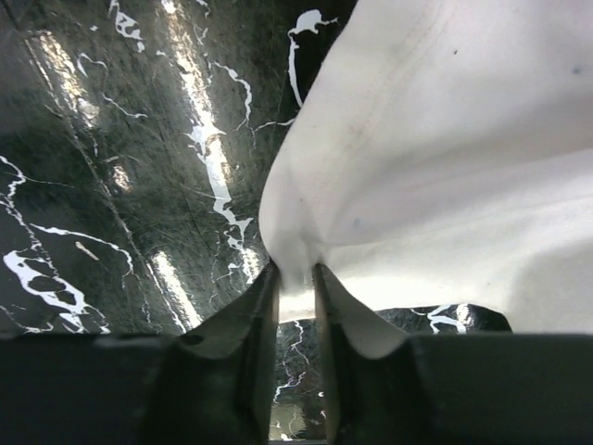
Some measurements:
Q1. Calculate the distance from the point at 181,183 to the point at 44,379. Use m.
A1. 0.100 metres.

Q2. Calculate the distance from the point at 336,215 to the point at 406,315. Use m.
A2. 0.070 metres.

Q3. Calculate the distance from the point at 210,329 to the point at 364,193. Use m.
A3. 0.069 metres.

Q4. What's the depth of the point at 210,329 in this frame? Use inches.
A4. 3.3 inches.

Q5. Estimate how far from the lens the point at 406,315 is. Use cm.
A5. 16.9 centimetres.

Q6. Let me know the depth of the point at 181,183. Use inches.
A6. 5.0 inches.

